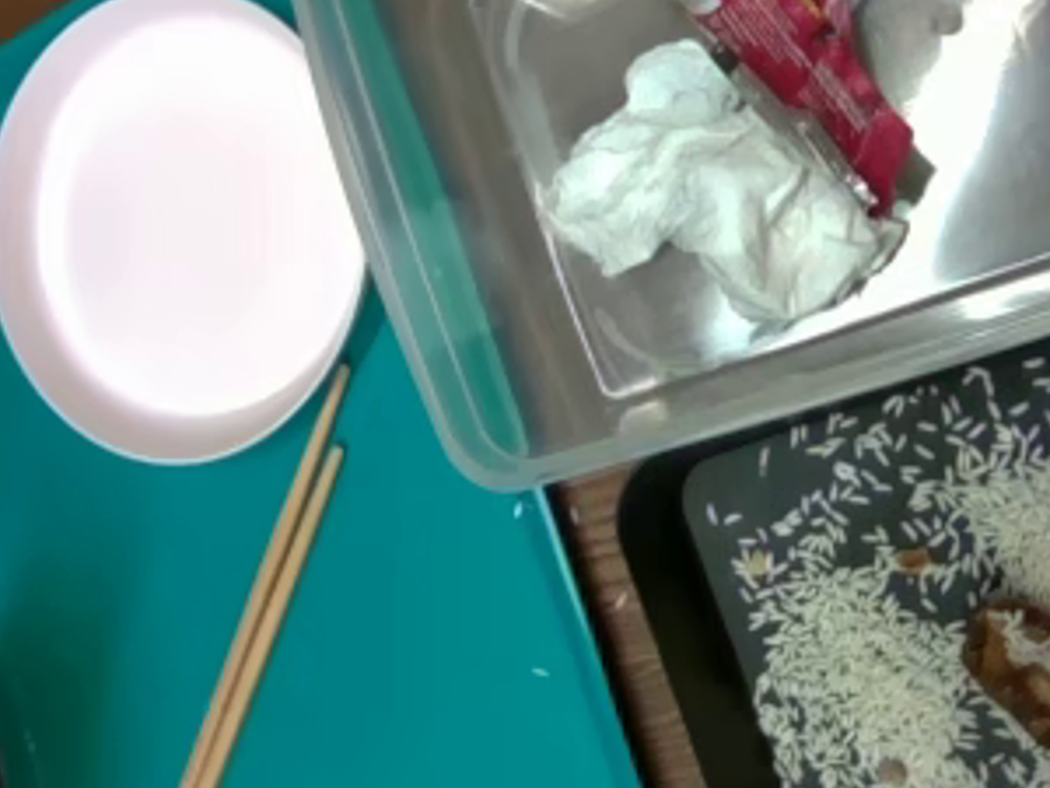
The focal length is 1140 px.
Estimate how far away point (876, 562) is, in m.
0.36
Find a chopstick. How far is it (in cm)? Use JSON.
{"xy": [309, 492], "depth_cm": 44.4}
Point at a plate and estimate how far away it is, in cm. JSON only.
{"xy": [176, 267], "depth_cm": 46.4}
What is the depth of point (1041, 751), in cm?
34.7
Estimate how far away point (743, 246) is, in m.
0.33
